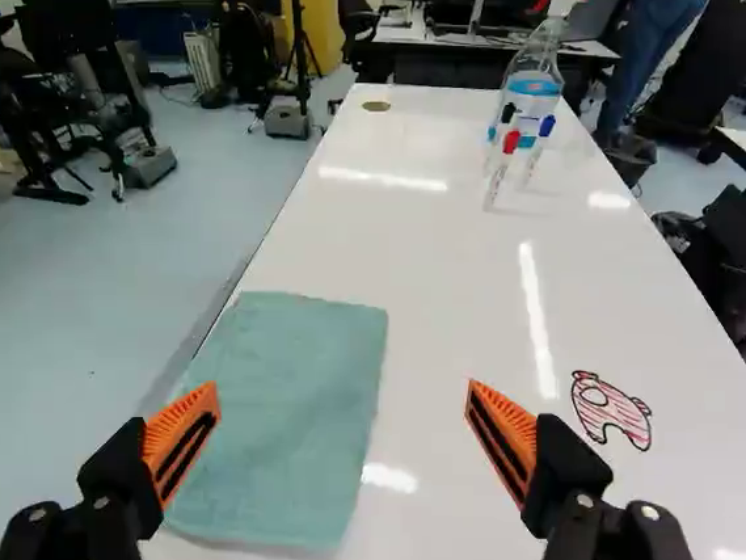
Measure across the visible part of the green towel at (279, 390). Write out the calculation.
Actual size ~ 24.7 cm
Edges: (255, 547), (294, 295)
Size in pixels = sqrt((294 - 255)**2 + (547 - 295)**2) = 255 px
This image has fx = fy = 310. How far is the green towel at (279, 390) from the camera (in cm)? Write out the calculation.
Distance from the camera = focal length * actual size / size in pixels = 310 * 24.7 / 255 = 30.0 cm
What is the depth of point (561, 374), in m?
0.320
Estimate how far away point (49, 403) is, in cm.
113.8
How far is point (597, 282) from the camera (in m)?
0.408
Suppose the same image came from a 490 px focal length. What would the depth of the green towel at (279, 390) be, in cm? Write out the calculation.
Distance from the camera = focal length * actual size / size in pixels = 490 * 24.7 / 255 = 47.5 cm
